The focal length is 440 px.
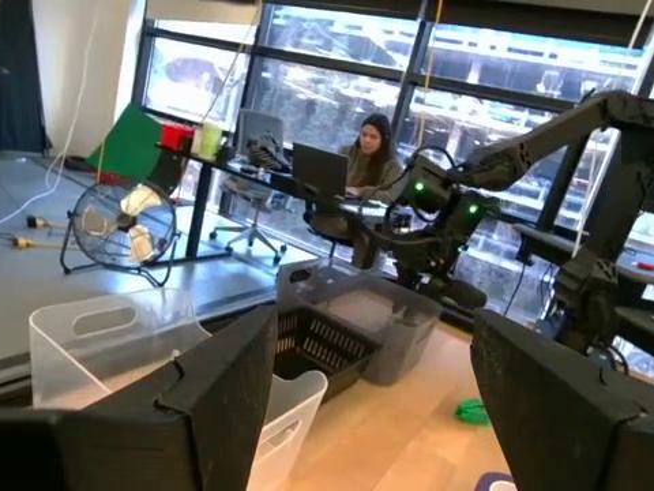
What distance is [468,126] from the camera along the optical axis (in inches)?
128.71

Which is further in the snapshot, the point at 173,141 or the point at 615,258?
the point at 173,141

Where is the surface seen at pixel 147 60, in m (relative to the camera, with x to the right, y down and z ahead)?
(-1.747, -1.799, 4.310)

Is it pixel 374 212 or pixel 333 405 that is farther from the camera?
pixel 374 212

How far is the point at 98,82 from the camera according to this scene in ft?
13.733

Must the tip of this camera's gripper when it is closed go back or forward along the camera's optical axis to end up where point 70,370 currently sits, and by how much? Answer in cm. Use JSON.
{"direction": "forward", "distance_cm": 18.1}

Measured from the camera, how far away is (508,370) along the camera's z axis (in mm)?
86

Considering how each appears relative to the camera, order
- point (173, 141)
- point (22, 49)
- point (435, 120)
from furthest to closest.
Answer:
point (22, 49), point (435, 120), point (173, 141)

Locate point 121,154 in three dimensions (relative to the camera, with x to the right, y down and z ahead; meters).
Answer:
(-1.798, -0.793, 3.876)

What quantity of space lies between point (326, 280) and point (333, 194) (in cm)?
166.7

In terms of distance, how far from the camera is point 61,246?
8.886 ft

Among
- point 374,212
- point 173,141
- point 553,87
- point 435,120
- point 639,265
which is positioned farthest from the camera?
point 435,120

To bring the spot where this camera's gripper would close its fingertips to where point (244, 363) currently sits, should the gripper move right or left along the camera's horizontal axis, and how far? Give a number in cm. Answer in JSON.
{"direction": "left", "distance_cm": 2.6}

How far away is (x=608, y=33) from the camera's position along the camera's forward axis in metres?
2.770

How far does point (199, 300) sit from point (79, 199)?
89.1 cm

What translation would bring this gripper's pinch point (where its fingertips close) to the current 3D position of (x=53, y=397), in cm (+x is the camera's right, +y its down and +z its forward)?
(-20.1, 8.5, 19.5)

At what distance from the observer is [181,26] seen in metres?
4.137

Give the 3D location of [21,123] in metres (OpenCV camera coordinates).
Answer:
(-2.747, -1.094, 3.961)

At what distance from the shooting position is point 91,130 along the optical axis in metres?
4.255

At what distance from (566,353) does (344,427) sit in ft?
1.226

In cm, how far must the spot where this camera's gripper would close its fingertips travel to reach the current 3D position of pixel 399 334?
41.2

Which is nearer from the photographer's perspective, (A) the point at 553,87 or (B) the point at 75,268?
(B) the point at 75,268

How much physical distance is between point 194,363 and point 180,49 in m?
4.692

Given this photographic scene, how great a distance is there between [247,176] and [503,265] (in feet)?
6.430

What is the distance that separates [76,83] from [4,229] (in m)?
2.078

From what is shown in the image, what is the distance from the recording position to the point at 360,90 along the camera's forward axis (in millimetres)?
3546

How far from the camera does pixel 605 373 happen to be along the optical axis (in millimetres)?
72
